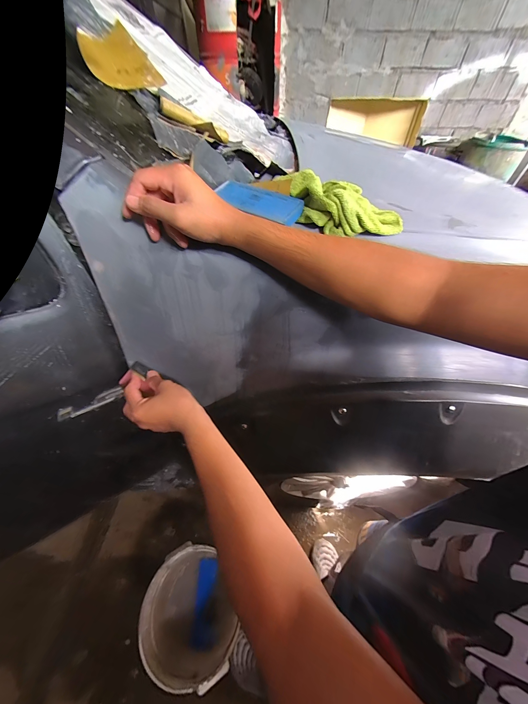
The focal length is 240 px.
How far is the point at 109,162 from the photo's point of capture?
0.994 ft

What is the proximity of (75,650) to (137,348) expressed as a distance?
4.155 ft

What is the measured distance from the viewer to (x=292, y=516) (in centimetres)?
116.0

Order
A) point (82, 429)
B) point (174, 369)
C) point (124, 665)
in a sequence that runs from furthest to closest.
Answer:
point (124, 665) → point (82, 429) → point (174, 369)

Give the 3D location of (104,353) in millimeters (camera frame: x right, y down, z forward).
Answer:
(-275, 3, 416)

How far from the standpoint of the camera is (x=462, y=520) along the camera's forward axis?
0.254 meters

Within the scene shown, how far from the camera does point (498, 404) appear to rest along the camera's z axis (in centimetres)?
41.1

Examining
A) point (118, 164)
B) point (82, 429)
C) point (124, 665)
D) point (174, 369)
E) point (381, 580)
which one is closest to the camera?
point (381, 580)

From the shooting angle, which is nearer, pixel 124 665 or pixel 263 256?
pixel 263 256

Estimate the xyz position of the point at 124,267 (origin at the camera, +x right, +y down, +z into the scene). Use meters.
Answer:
(-0.191, -0.117, 0.332)

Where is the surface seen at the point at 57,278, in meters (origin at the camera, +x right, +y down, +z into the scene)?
(-0.291, -0.103, 0.339)

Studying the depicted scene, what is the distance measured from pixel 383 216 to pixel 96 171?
40.6 centimetres

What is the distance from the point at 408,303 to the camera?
25.3 cm

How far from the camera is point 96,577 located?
3.311 ft

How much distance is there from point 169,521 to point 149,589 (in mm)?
376

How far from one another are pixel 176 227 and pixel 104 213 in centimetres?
10.7

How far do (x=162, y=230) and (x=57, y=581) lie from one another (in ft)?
4.912

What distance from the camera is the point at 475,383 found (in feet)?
1.345

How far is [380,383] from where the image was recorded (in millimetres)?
409

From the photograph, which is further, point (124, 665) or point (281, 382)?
point (124, 665)

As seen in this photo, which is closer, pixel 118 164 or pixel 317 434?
pixel 118 164

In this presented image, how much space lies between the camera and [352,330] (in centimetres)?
38.4

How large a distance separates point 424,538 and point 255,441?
0.280 metres
